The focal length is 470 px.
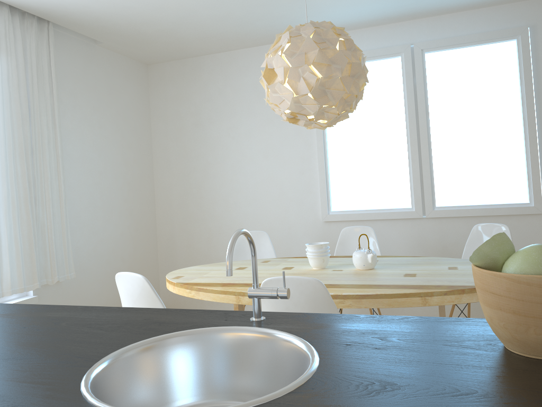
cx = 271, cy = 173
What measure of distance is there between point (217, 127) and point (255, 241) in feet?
5.01

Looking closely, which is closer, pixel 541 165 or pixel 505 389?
pixel 505 389

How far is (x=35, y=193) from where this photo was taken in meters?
3.54

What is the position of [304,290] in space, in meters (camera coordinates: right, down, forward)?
(0.13, 0.45, 1.82)

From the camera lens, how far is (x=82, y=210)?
13.5 feet

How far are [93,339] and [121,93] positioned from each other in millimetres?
4089

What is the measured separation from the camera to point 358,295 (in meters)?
2.20

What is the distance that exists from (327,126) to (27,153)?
2.26 m

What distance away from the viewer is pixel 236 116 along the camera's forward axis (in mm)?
4865

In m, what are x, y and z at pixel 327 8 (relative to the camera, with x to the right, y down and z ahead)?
(0.47, -1.37, 3.88)

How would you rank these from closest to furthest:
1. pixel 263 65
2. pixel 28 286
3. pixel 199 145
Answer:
pixel 263 65 → pixel 28 286 → pixel 199 145

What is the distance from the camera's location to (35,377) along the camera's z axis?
0.80 m

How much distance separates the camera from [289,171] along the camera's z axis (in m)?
4.67

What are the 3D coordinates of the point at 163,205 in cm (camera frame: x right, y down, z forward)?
(-118, 35, 515)

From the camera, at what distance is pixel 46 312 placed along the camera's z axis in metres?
1.27

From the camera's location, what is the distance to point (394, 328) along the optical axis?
952 millimetres

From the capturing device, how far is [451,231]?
416 cm

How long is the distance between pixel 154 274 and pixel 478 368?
15.4 feet

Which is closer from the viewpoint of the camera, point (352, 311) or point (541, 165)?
point (541, 165)

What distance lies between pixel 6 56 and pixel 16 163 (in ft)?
2.54

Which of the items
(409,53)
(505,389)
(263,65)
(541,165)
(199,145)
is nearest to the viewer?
(505,389)

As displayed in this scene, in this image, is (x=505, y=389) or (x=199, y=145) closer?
(x=505, y=389)

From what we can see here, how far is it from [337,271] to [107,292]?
252cm
